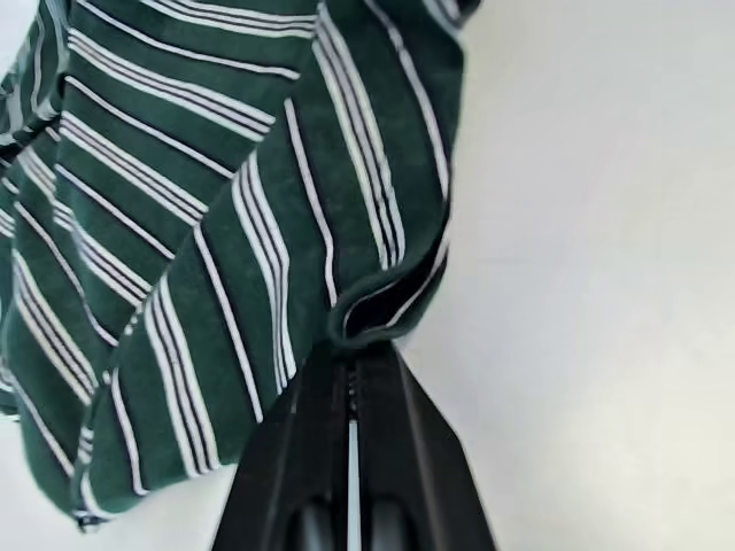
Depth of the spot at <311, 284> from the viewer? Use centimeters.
I'd say 11.1cm.
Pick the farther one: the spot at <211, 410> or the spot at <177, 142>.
It's the spot at <177, 142>.
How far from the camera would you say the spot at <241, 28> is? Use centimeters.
15.6cm.
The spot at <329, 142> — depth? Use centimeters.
Roughly 11.3cm from the viewpoint.
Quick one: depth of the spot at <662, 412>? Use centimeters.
About 10.7cm.
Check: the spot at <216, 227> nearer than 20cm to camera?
Yes.
